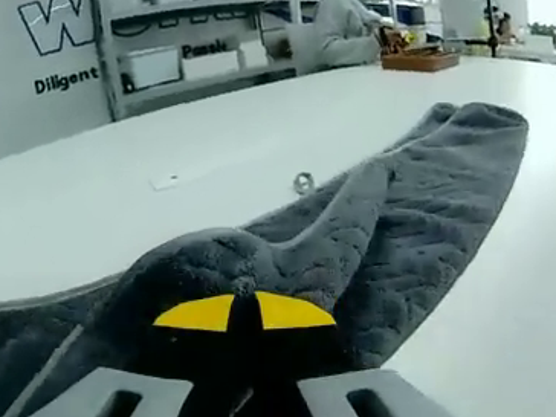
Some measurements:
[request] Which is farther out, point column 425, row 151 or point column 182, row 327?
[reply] point column 425, row 151
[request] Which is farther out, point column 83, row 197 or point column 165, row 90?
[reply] point column 165, row 90
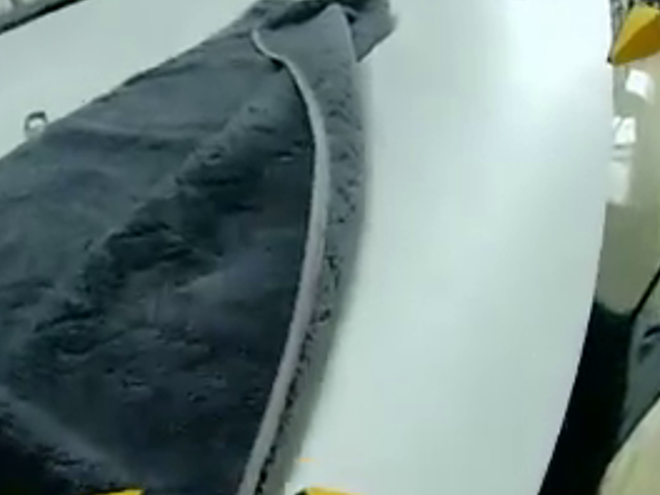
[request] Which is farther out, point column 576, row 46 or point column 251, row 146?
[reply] point column 576, row 46
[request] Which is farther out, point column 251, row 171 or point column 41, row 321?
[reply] point column 251, row 171
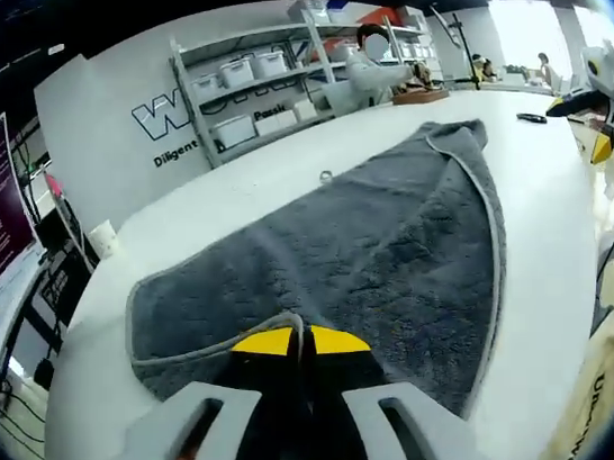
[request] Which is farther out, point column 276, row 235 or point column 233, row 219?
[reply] point column 233, row 219
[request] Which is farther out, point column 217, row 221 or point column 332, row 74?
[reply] point column 332, row 74
